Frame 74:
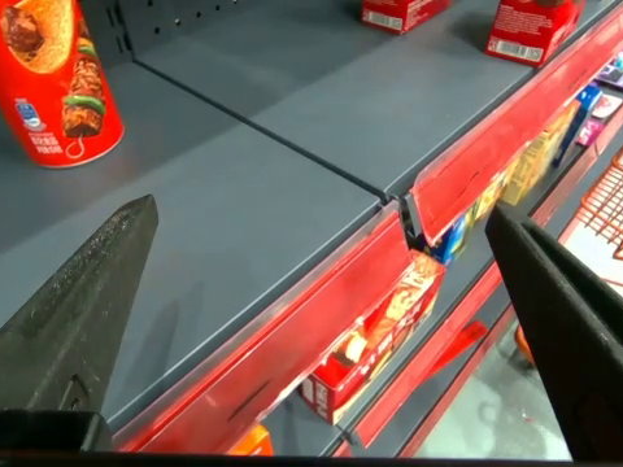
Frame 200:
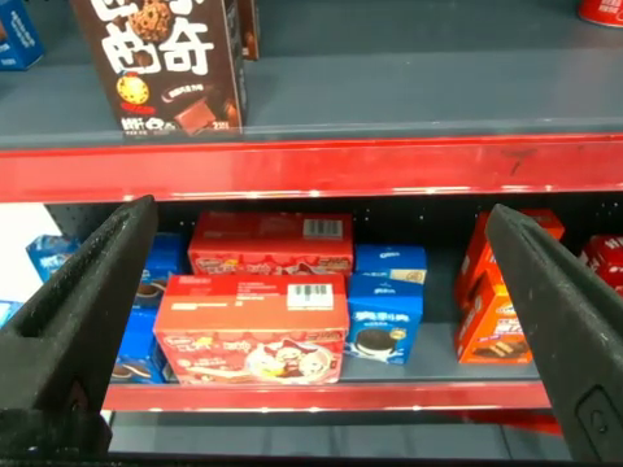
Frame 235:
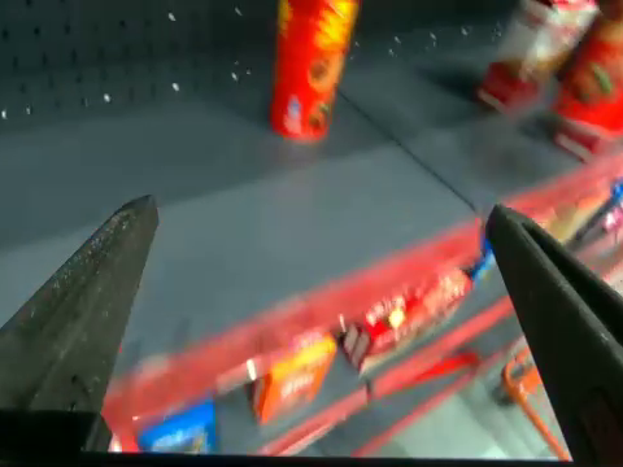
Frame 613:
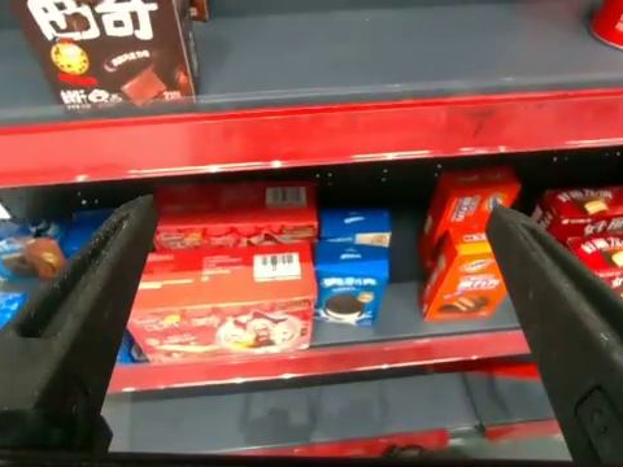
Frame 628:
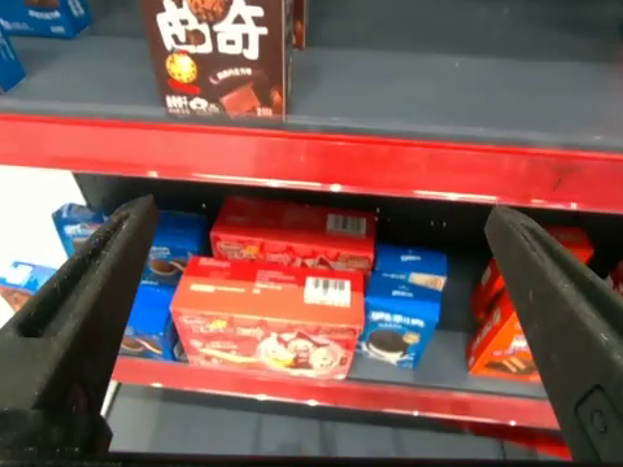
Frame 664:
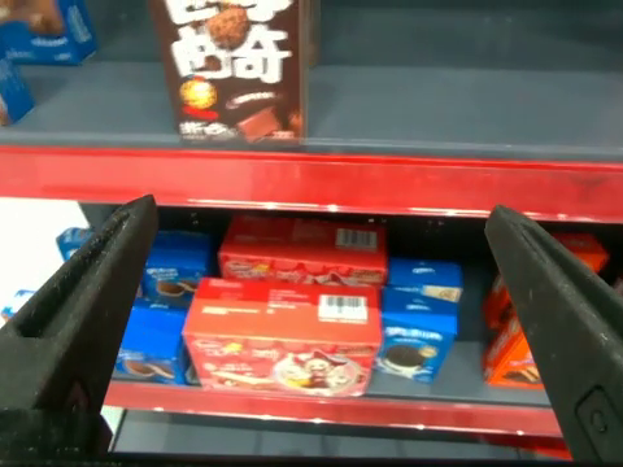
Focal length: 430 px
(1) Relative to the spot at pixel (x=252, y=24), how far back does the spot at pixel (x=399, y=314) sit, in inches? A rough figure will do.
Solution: 11 inches.
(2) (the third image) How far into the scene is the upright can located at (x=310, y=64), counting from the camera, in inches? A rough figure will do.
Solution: 16 inches.
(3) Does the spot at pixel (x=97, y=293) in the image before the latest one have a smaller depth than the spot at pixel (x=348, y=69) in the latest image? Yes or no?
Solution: Yes.
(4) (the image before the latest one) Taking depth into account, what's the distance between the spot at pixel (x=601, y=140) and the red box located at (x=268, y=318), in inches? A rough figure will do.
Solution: 14 inches.
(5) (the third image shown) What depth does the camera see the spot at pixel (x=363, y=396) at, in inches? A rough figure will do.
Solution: 29 inches.
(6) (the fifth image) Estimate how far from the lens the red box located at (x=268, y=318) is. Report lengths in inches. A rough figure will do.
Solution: 20 inches.
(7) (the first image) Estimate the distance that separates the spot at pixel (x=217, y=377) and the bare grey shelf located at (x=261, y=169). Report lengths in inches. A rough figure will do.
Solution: 5 inches.
